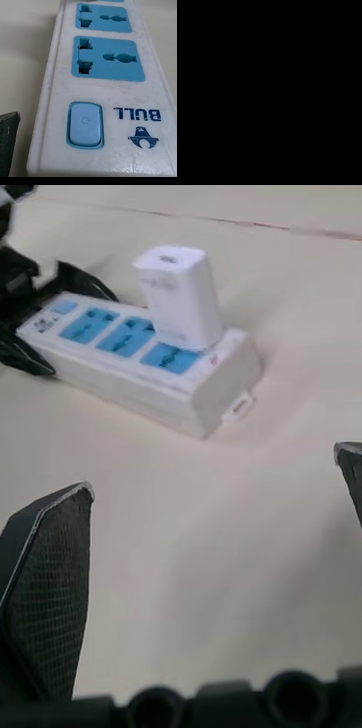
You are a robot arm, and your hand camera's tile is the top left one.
<question>I'd like to know the width of the switch near (84, 125). Answer in centimeters. Number only.</question>
<answer>1.3</answer>
<question>What is the distance between the camera and the switch near (84, 125), in centimeters? Number only.</question>
<answer>7.1</answer>
